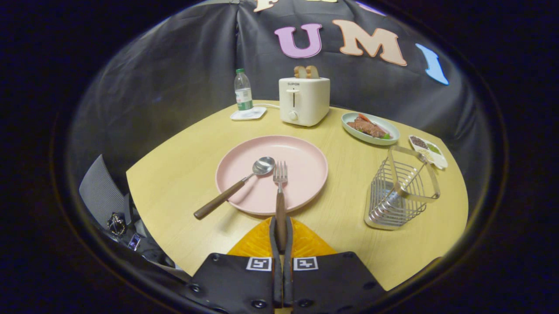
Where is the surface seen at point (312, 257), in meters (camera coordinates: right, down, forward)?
(0.018, 0.064, 0.065)

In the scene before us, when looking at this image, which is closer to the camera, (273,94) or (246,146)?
(246,146)

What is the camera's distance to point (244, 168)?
11.32 inches

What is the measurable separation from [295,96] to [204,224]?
1.338 ft

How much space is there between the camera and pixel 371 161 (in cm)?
29.0

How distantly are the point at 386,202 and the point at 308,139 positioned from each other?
0.909ft

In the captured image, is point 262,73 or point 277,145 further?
point 262,73

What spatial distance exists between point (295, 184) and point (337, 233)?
0.122 m

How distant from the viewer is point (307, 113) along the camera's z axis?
385 mm

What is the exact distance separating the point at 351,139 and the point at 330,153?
10.7 cm

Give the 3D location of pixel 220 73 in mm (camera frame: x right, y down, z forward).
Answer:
(-385, -639, 653)

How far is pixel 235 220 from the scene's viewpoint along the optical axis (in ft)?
0.647

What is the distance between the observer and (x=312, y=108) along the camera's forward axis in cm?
37.3

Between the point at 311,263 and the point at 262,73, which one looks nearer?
the point at 311,263

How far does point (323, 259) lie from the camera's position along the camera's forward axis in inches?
2.43

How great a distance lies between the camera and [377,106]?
0.538 m

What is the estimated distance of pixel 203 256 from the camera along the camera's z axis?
139 millimetres
